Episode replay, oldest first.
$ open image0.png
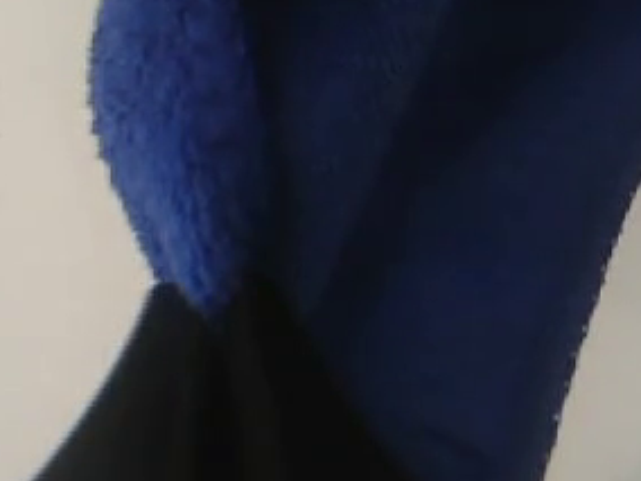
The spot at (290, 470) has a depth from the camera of 8.4 centimeters.
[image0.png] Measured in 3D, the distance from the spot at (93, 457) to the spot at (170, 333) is 2.1 centimeters.
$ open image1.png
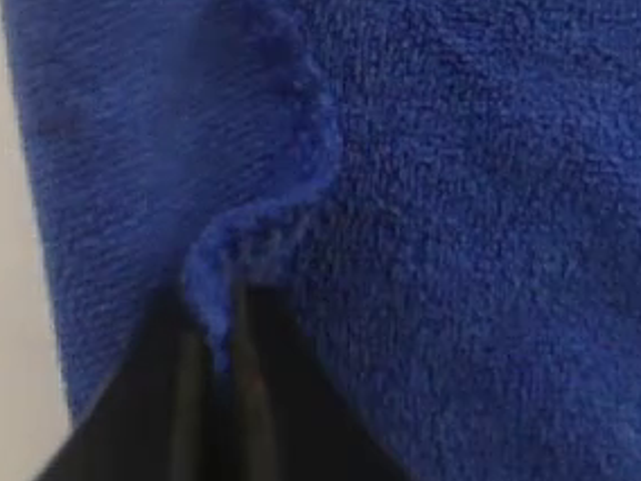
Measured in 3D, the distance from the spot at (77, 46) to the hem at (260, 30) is 2.4 centimeters.
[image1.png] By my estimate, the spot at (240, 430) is 9.0 centimeters from the camera.
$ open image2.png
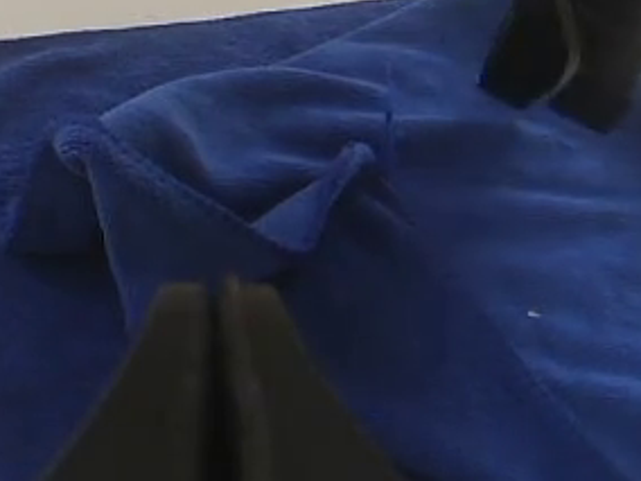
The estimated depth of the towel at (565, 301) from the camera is 41.3 centimeters.
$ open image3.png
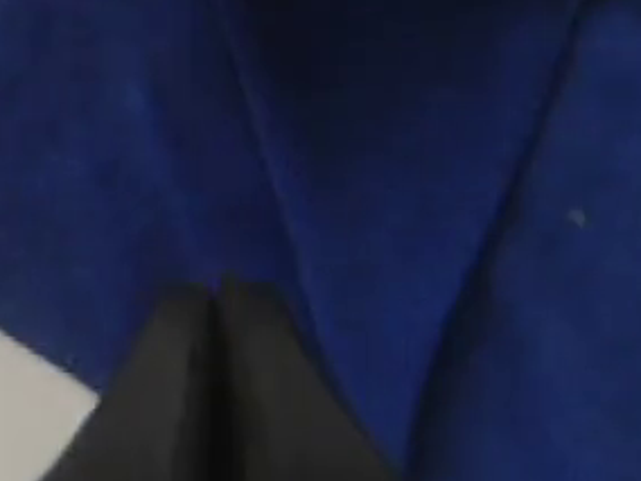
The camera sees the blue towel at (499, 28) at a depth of 33.3 centimeters.
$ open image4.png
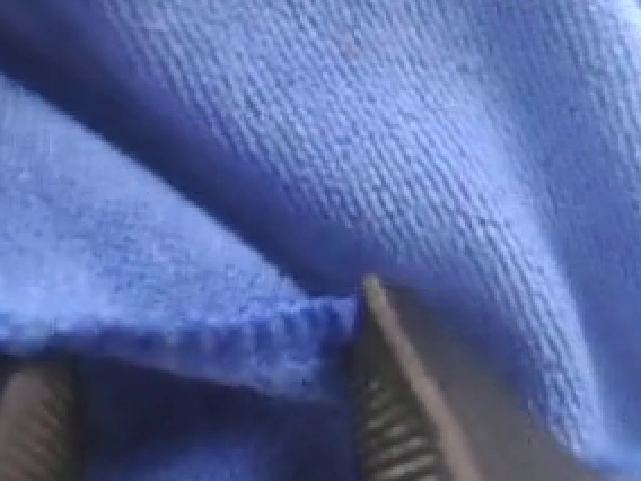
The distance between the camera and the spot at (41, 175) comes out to 11.3 centimeters.
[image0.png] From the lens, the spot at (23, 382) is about 30.4 centimeters away.
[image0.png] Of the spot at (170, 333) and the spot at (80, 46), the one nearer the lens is the spot at (170, 333).
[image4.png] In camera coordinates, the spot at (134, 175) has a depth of 10.7 centimeters.
